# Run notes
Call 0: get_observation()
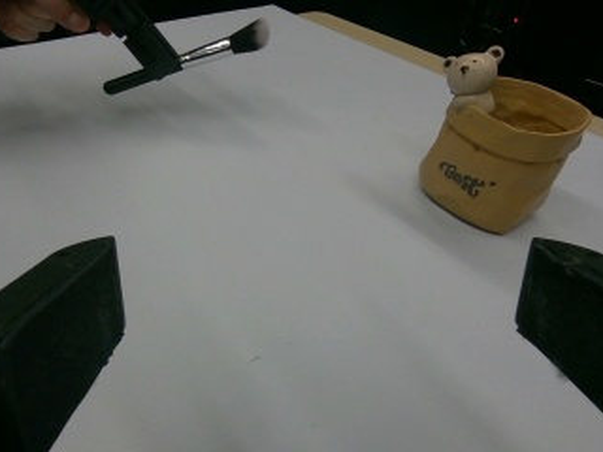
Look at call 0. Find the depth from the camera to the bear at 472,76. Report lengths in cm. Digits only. 23.9
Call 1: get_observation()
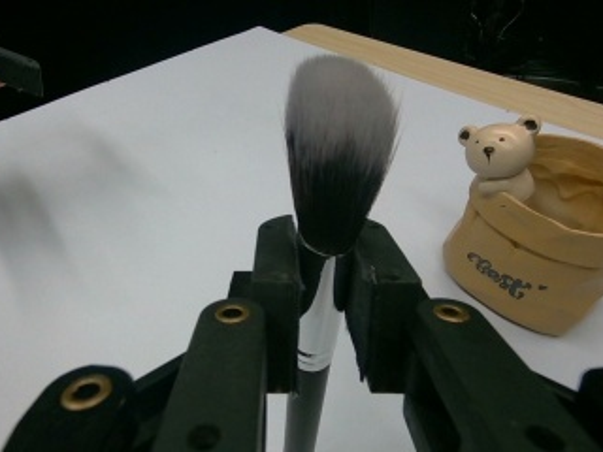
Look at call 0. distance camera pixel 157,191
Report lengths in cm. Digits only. 29.7
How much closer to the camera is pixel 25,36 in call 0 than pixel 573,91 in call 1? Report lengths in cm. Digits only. 124.1
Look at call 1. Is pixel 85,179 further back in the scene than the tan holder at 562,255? yep
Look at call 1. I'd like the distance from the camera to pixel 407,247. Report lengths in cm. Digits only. 27.2
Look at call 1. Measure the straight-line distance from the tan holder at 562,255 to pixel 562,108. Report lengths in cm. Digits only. 30.6
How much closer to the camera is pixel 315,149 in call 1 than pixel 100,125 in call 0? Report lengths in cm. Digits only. 30.0
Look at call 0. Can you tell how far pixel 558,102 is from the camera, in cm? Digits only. 26.3
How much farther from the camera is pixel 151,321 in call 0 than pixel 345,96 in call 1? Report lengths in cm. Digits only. 14.7
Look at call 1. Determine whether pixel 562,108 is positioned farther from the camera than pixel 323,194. yep
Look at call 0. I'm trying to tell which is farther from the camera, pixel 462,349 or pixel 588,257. pixel 462,349
